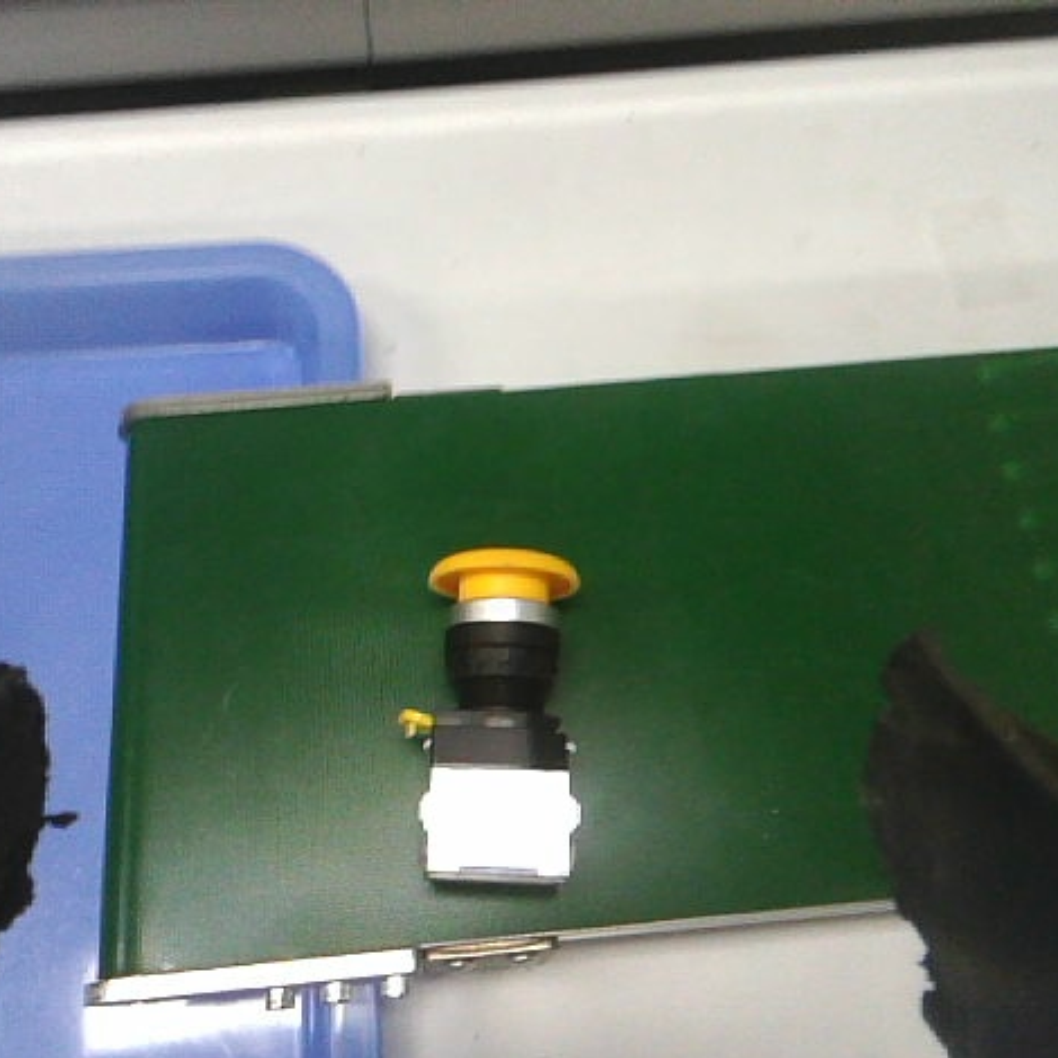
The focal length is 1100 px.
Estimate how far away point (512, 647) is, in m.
0.267
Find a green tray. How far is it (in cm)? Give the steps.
Pixel: (759, 527)
Opposite edges: (625, 387), (667, 918)
Apparent span = √((667 - 625)² + (918 - 387)²) = 533 px
Real span ≈ 14.2 cm
Depth = focal length × real span / apparent span = 1100 × 14.2 / 533 = 29.3 cm
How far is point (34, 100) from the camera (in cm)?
44.1
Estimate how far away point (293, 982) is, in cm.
25.8
